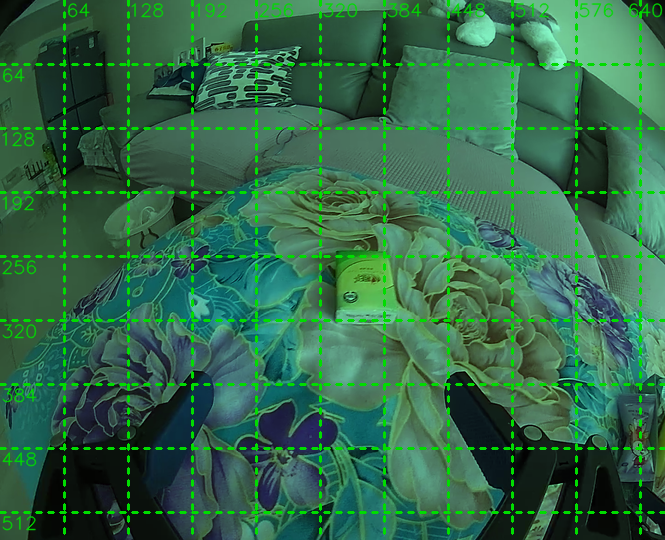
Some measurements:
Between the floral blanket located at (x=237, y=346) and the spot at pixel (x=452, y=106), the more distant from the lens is the spot at pixel (x=452, y=106).
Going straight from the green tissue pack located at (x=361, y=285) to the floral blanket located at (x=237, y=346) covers 10.9 centimeters.
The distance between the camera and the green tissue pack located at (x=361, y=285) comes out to 22.0 centimeters.
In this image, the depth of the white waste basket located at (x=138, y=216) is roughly 71.7 centimeters.
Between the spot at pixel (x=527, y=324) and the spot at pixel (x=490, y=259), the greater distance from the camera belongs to the spot at pixel (x=490, y=259).
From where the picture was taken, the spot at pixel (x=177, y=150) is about 69.7 centimeters away.
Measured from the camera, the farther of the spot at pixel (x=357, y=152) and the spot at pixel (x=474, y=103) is the spot at pixel (x=474, y=103).
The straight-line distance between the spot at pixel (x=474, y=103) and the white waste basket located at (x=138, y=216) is 105.5 centimeters.
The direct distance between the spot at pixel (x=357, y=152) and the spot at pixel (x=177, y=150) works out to 55.8 centimeters.
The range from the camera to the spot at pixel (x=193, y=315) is 21.6 centimeters.
